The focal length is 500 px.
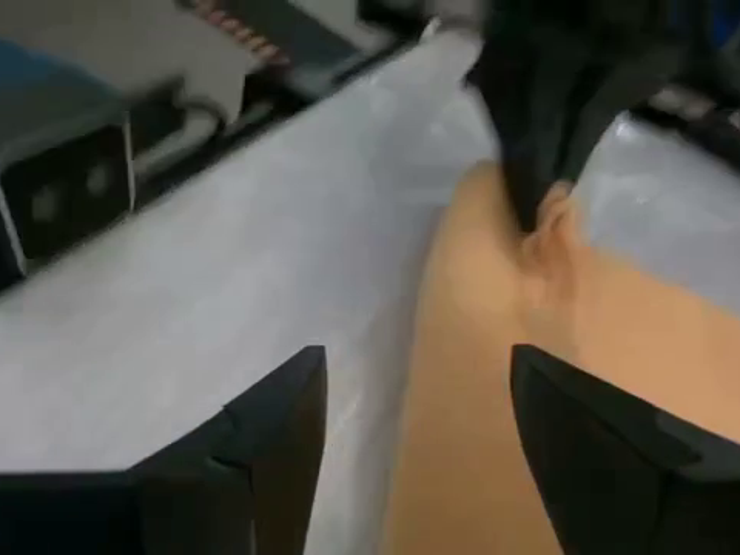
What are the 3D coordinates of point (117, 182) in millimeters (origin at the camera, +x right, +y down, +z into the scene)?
(-83, -31, 165)

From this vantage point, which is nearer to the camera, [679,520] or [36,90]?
[679,520]

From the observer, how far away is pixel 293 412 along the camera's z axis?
78mm

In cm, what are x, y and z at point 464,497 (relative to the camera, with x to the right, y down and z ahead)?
(3.1, 7.1, 16.1)

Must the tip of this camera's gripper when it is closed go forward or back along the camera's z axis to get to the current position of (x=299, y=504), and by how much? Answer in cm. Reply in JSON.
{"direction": "back", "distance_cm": 2.3}

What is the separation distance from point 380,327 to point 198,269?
7.1 cm

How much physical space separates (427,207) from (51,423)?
0.603 feet

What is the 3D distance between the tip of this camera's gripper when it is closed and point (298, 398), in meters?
0.036

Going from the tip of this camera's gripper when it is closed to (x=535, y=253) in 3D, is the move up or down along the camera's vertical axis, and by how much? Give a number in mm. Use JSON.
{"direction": "up", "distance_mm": 30}

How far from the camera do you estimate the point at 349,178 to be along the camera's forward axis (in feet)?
0.809

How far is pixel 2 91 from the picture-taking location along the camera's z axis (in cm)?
13.9

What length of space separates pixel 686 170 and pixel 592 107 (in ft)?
0.923

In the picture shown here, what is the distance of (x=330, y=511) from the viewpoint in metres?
0.146

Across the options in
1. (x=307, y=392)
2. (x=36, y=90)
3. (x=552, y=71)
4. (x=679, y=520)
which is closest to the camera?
(x=679, y=520)

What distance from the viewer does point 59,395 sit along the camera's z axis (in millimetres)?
138

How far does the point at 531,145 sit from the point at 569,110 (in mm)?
23

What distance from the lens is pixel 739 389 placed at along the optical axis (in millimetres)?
252

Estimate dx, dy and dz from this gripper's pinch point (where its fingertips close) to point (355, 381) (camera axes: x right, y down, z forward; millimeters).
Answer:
(-16, 18, 67)

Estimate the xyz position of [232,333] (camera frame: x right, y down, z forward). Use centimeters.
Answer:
(-4.7, 1.9, 17.0)

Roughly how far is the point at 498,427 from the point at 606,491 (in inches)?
4.43

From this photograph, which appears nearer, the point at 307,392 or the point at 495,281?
the point at 307,392

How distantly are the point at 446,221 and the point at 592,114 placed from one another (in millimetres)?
78

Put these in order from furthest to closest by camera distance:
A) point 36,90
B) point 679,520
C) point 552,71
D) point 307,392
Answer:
1. point 552,71
2. point 36,90
3. point 307,392
4. point 679,520

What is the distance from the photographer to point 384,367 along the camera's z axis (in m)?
0.184

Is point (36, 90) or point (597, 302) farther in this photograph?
point (597, 302)

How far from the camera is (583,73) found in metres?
0.213

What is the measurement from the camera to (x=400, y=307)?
0.206 m
